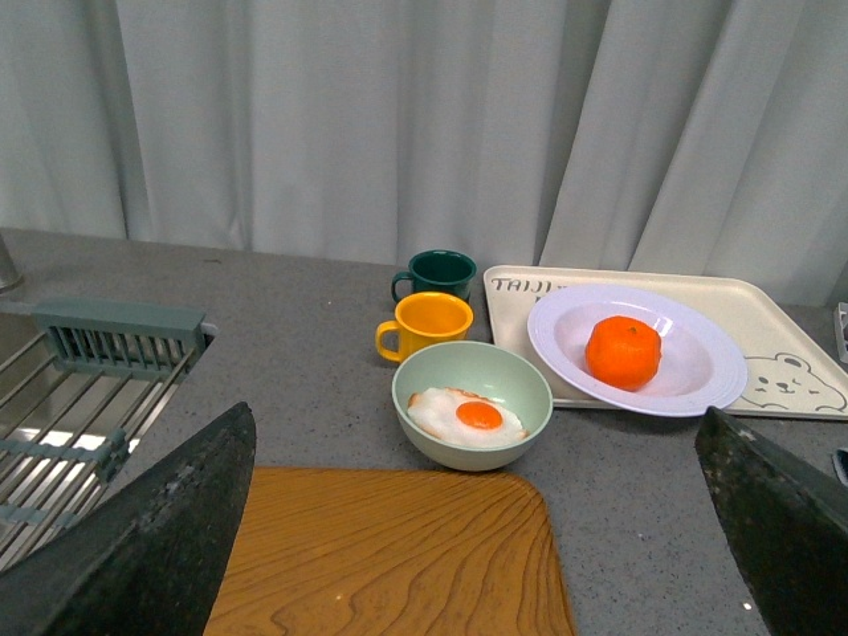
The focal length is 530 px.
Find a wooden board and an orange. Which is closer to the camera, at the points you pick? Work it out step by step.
Wooden board: pixel (392, 555), depth ≈ 36.1 cm
Orange: pixel (624, 353), depth ≈ 50.7 cm
Comparison: 36.1 < 50.7
Answer: wooden board
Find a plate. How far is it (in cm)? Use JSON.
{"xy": [694, 366], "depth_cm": 57.0}
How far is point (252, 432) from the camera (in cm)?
10.0
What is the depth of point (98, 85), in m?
0.659
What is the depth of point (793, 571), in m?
0.076
